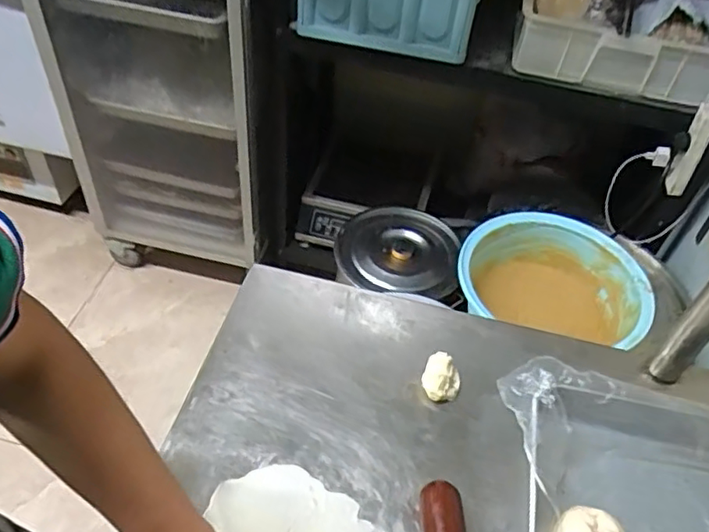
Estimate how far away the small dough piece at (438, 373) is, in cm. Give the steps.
Edge pixels: (440, 351), (440, 402)
Physical size ~ 5.7 cm
Apparent size = 402 - 351 = 51 px
Focal length ~ 610 px
Distance = focal length * physical size / apparent size = 610 * 5.7 / 51 = 68.2 cm
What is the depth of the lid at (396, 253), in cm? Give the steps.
Edge pixels: (333, 253), (459, 253)
Physical size ~ 30.7 cm
Apparent size = 459 - 333 = 126 px
Distance = focal length * physical size / apparent size = 610 * 30.7 / 126 = 148.6 cm
